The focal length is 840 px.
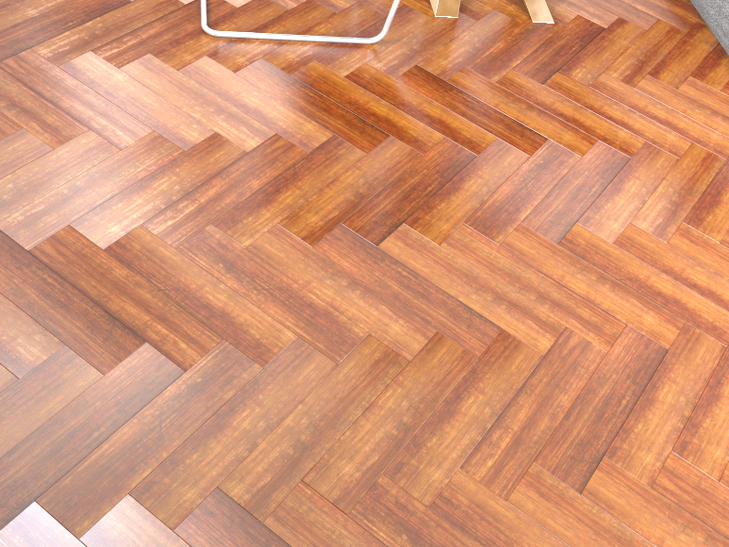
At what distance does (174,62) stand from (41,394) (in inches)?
52.9

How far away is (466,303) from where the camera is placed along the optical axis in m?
2.36

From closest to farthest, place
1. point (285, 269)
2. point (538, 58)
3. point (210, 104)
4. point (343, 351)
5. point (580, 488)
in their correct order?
point (580, 488)
point (343, 351)
point (285, 269)
point (210, 104)
point (538, 58)

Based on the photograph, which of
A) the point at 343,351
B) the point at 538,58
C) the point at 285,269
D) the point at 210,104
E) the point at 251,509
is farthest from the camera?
the point at 538,58

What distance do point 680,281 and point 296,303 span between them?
3.88 feet

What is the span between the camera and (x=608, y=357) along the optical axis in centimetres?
229

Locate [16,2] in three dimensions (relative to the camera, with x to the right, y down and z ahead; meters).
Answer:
(-1.22, -0.95, 2.98)

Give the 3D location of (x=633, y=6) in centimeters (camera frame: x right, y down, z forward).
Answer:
(118, -118, 360)

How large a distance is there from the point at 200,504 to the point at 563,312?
1.13 metres

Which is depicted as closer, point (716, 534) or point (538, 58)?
point (716, 534)

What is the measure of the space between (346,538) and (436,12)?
221cm

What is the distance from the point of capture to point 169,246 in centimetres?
235

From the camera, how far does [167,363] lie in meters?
2.10

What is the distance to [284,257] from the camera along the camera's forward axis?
2376 millimetres

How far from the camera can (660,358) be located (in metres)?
2.32

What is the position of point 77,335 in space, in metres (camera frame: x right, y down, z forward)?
(-0.71, 0.15, 2.12)

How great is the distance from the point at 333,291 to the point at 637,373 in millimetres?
869

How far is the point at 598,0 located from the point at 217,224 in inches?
84.2

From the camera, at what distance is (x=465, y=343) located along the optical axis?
89.1 inches

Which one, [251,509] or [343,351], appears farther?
[343,351]

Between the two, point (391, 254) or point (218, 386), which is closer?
point (218, 386)

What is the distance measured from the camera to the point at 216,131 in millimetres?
2686

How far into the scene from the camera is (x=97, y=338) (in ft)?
6.96
